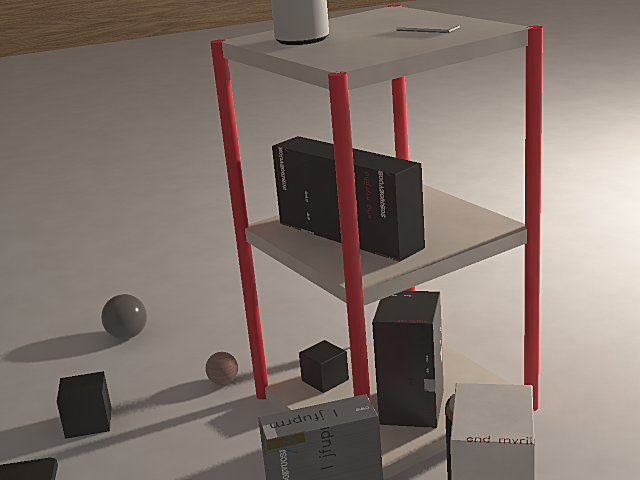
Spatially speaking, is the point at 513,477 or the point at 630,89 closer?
the point at 513,477

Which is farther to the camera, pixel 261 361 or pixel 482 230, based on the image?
pixel 261 361

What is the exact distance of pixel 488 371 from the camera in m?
1.080

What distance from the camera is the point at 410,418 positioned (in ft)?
3.242

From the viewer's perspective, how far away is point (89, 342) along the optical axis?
125.9cm

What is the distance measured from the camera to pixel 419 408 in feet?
3.217

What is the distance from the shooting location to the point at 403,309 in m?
0.969

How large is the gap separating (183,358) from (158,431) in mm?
160

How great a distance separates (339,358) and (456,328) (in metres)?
0.212

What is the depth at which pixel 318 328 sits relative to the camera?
4.073 feet

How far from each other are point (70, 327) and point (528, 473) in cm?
77.5

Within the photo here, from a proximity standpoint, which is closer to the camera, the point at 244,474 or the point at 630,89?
the point at 244,474

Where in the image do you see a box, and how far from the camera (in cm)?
(376, 196), 88.8 cm

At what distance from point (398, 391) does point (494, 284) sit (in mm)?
389

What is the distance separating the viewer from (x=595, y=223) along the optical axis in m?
1.483

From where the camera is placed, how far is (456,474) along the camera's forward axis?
74.1 cm

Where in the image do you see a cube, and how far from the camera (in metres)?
[84,404], 1.041 metres

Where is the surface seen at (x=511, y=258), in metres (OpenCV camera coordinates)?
(0.287, 0.028, 1.390)

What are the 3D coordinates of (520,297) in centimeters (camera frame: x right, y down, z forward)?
(27.6, 7.9, 127.4)
